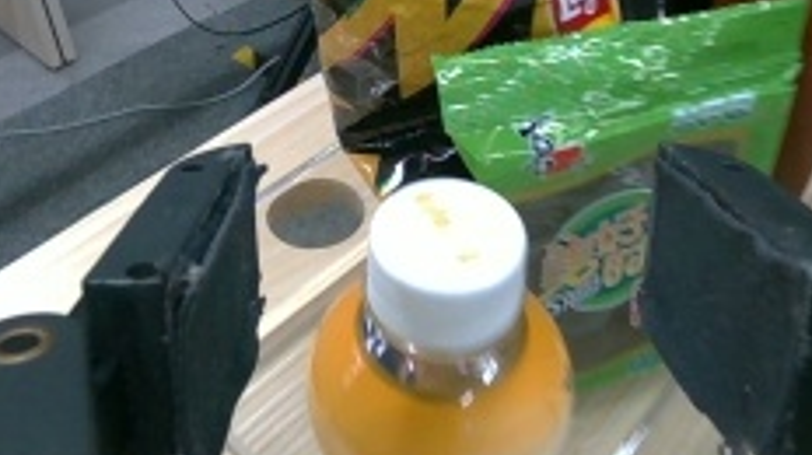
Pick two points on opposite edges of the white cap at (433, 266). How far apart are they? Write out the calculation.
True size: about 2.6 cm
Edges: (369, 266), (523, 266)
Apparent size = 523 - 369 = 154 px
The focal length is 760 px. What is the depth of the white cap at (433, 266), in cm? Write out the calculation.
Depth = focal length * true size / apparent size = 760 * 2.6 / 154 = 12.8 cm
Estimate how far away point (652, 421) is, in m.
0.298
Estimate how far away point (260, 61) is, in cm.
158.2
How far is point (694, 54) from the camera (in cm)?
22.5
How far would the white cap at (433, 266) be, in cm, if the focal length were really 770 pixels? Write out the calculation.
Depth = focal length * true size / apparent size = 770 * 2.6 / 154 = 13.0 cm
